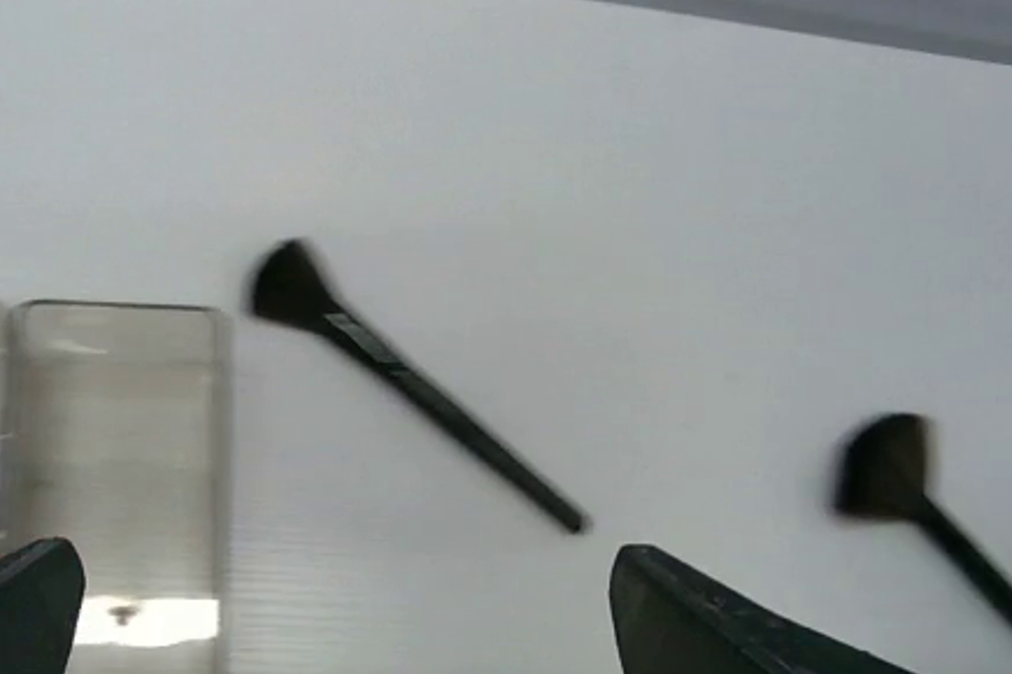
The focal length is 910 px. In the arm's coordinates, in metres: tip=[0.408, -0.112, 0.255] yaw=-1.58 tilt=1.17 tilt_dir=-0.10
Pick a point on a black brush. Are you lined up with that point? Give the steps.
Black brush: pixel (291, 296)
Going straight down, the gripper lands at: (238, 650)
Error right in the picture: about 0.015 m
Error up in the picture: about 0.153 m
Picture right, in the arm's axes = (cos(yaw), sin(yaw)) = (cos(-1.58), sin(-1.58)) = (-0.009, -1.000)
Picture up, in the arm's axes = (-sin(yaw), cos(yaw)) = (1.000, -0.009)
Move = error right * picture right + error up * picture up = 0.015 * (-0.009, -1.000) + 0.153 * (1.000, -0.009) = (0.153, -0.016) m
New position = tip + move = (0.408, -0.112) + (0.153, -0.016) = (0.561, -0.128) m
Distance to move = sqrt(0.153^2 + (-0.016)^2) = 0.154 m
Lined up (within 0.02 m)? 0.154 >= 0.02, so no
